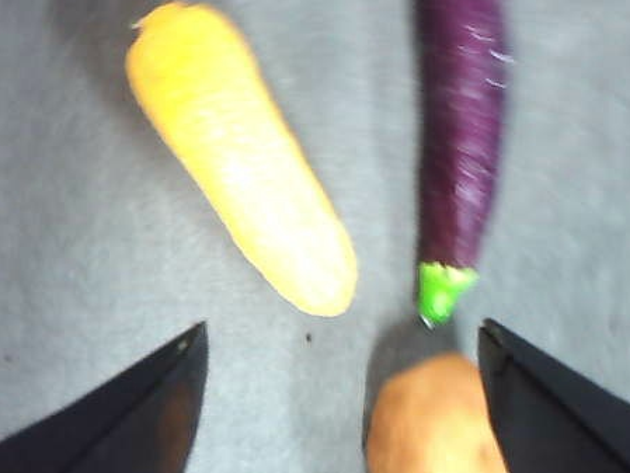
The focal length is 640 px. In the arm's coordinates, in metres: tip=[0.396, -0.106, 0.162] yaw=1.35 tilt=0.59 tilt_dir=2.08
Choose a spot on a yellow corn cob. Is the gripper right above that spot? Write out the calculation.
Yellow corn cob: pixel (195, 79)
Where the gripper would land: (188, 287)
Error right in the image: about -0.005 m
Error up in the image: about 0.078 m
Image right, in the arm's axes = (cos(yaw), sin(yaw)) = (cos(1.35), sin(1.35)) = (0.219, 0.976)
Image up, in the arm's axes = (-sin(yaw), cos(yaw)) = (-0.976, 0.219)
Move = error right * image right + error up * image up = -0.005 * (0.219, 0.976) + 0.078 * (-0.976, 0.219) = (-0.077, 0.012) m
Goal = tip + move = (0.396, -0.106) + (-0.077, 0.012) = (0.319, -0.094) m
Length of the move = sqrt((-0.077)^2 + 0.012^2) = 0.078 m
Lined up (within 0.02 m)? 0.078 >= 0.02, so no
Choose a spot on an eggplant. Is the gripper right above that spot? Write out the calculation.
Eggplant: pixel (466, 59)
Where the gripper would land: (188, 287)
Error right in the image: about 0.114 m
Error up in the image: about 0.097 m
Image right, in the arm's axes = (cos(yaw), sin(yaw)) = (cos(1.35), sin(1.35)) = (0.219, 0.976)
Image up, in the arm's axes = (-sin(yaw), cos(yaw)) = (-0.976, 0.219)
Move = error right * image right + error up * image up = 0.114 * (0.219, 0.976) + 0.097 * (-0.976, 0.219) = (-0.070, 0.133) m
Goal = tip + move = (0.396, -0.106) + (-0.070, 0.133) = (0.326, 0.027) m
Length of the move = sqrt((-0.070)^2 + 0.133^2) = 0.150 m
Lined up (within 0.02 m)? 0.150 >= 0.02, so no
